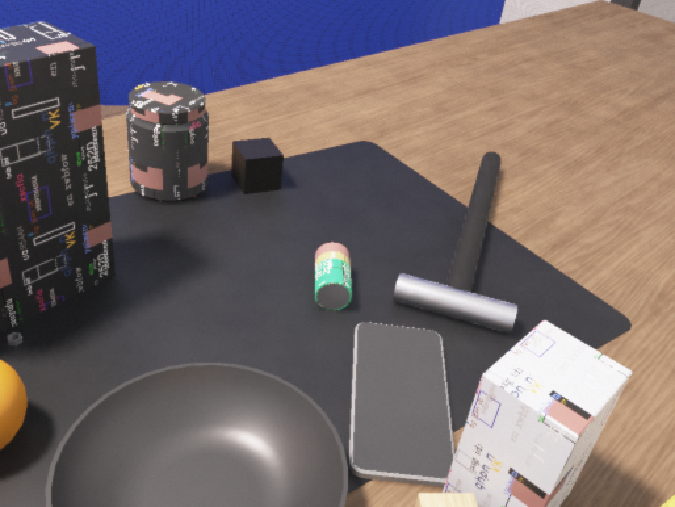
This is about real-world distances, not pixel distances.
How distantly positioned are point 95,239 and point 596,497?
1.456 feet

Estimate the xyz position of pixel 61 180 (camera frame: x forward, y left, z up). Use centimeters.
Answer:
(52.7, 21.2, 5.6)

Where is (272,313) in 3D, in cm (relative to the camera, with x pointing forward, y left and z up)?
(60.4, 5.8, -5.3)

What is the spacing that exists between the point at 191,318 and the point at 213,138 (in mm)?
341

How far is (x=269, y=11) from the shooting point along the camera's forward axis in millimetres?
2659

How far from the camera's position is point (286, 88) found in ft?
3.345

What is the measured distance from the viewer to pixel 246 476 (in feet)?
1.511

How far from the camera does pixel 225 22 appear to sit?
2.645 m

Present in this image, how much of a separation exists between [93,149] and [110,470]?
0.246m

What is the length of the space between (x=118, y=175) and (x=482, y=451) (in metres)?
0.522

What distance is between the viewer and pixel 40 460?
1.499ft

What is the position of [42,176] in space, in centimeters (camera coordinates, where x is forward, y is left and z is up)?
(51.2, 22.0, 5.7)

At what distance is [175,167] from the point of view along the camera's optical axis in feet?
2.300

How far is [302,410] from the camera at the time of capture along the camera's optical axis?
476 mm

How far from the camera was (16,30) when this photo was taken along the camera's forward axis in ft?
1.645

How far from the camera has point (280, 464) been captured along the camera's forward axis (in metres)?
0.467

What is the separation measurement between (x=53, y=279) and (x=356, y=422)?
0.275 meters
